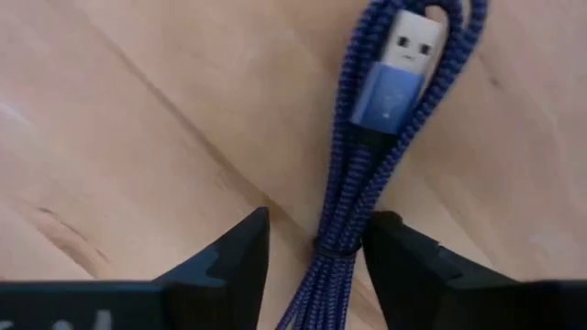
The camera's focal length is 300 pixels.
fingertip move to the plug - 0.015 m right, 0.050 m up, 0.020 m back.
